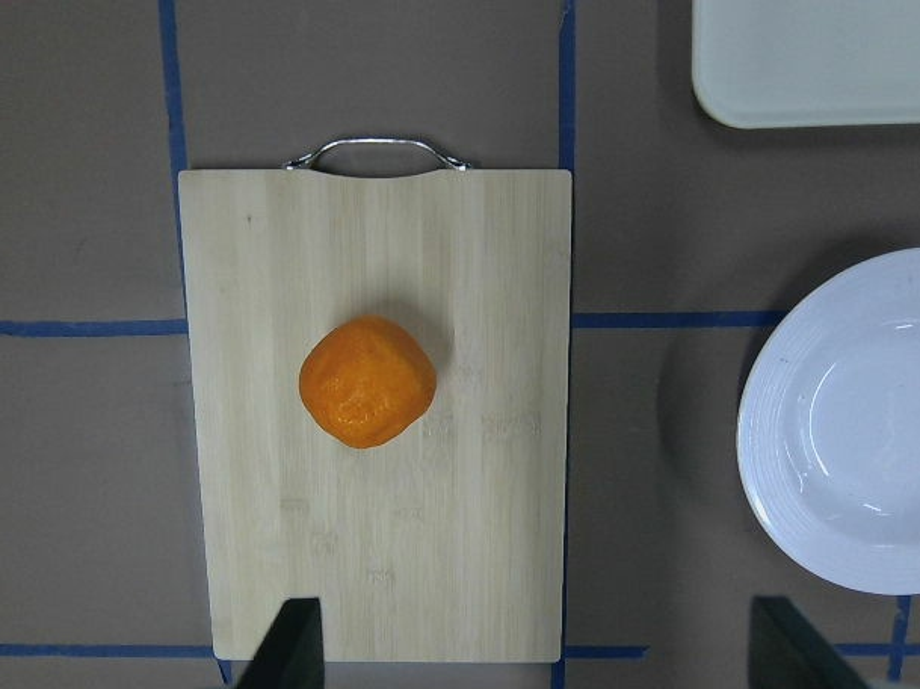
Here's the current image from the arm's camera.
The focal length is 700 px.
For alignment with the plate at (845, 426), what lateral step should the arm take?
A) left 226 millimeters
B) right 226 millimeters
B
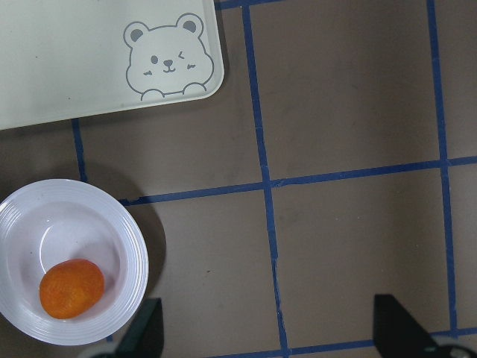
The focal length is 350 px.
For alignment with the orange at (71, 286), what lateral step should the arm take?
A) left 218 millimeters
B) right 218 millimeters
A
